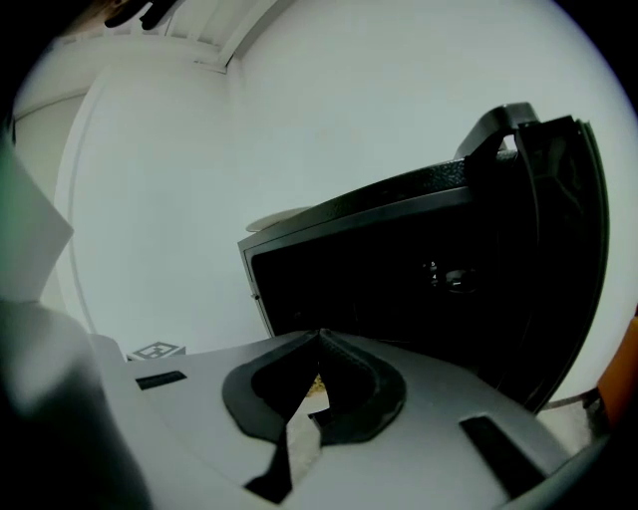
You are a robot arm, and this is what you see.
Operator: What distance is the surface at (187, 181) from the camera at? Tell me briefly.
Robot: Maybe 58.9 cm.
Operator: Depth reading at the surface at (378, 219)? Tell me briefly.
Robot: It's about 10.9 cm away.
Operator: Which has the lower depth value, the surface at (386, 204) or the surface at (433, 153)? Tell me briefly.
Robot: Going with the surface at (386, 204).
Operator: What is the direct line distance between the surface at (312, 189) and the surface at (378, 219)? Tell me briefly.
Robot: roughly 51.6 cm
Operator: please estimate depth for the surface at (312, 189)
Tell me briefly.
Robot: Roughly 56.6 cm.
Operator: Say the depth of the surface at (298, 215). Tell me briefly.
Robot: I'd say 15.7 cm.
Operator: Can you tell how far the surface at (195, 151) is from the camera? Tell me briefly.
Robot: The camera is 60.1 cm from the surface at (195, 151).
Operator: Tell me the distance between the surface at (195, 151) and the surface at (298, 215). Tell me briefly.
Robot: Somewhere around 96.2 cm.
